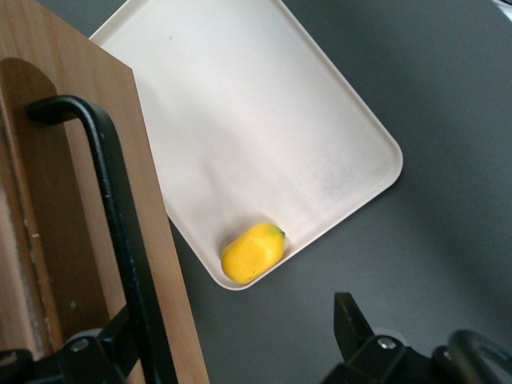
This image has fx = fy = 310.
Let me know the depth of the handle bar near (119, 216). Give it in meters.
0.115 meters
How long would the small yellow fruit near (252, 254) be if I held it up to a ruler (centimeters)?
8.1 centimeters
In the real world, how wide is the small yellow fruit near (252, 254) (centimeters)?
4.8 centimeters
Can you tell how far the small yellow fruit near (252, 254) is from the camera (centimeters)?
33.5 centimeters
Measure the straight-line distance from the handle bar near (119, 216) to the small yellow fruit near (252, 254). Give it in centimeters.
23.2 centimeters
